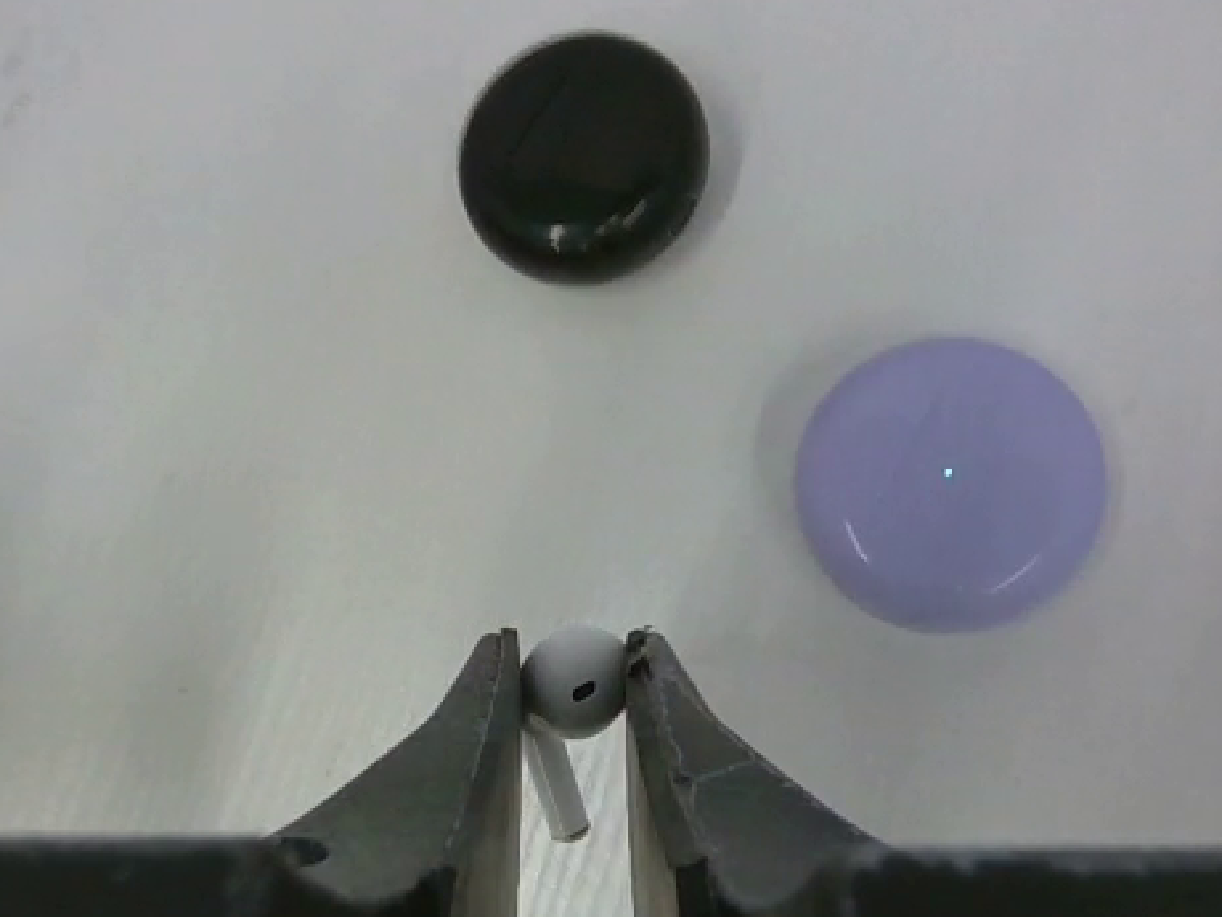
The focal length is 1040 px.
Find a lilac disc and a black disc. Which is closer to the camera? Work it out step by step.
Lilac disc: pixel (950, 483), depth: about 16.1 cm
Black disc: pixel (584, 155), depth: about 19.3 cm
Depths: 16.1 < 19.3
Closer: lilac disc
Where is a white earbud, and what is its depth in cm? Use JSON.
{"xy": [571, 682], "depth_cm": 13.3}
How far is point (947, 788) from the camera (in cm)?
17.3
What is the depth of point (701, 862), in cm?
7.1
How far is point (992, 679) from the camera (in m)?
0.174
